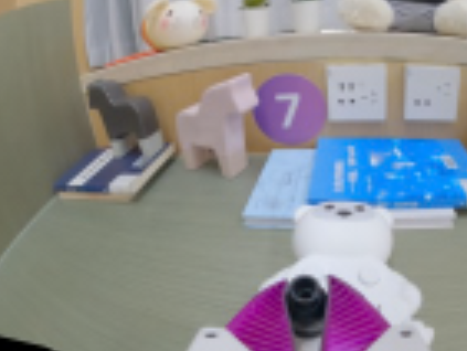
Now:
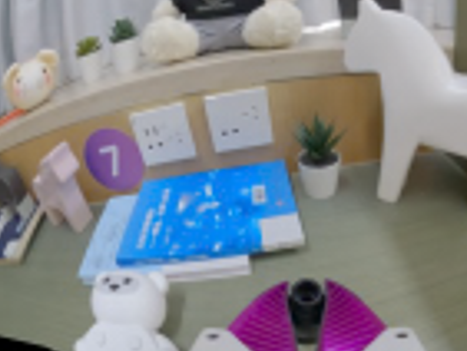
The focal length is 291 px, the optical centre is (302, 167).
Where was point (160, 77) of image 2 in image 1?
[365, 37]
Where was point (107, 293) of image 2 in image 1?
[334, 219]
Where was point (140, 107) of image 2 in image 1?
[339, 61]
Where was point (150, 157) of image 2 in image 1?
[337, 112]
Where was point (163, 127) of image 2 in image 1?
[360, 85]
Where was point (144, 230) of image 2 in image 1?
[336, 177]
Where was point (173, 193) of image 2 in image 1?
[360, 150]
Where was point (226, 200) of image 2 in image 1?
[420, 161]
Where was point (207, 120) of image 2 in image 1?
[402, 87]
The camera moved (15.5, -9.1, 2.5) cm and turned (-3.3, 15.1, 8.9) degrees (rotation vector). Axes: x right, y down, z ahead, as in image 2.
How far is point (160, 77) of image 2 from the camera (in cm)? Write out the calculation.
Match in image 1: (365, 37)
Lens distortion: too large to triangulate
Depth ≈ 35.3 cm
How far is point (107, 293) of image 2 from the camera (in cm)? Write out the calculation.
Match in image 1: (334, 219)
Lens distortion: too large to triangulate
Depth ≈ 20.9 cm
